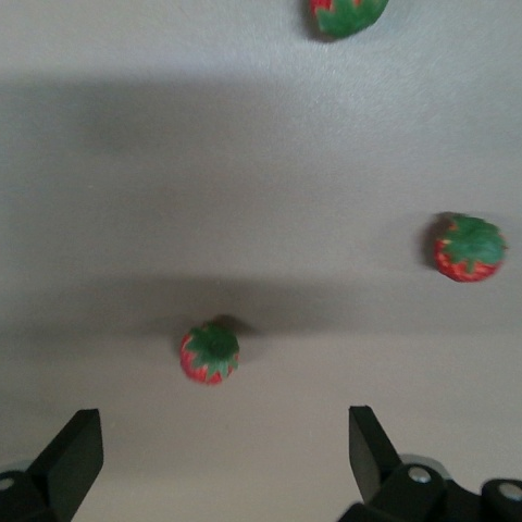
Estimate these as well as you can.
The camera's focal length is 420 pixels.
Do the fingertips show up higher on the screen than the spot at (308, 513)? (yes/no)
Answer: Yes
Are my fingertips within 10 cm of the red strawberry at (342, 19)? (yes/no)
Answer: No
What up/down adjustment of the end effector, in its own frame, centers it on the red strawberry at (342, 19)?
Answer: Up: 15.5 cm
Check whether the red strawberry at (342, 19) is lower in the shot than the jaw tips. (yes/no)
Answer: No
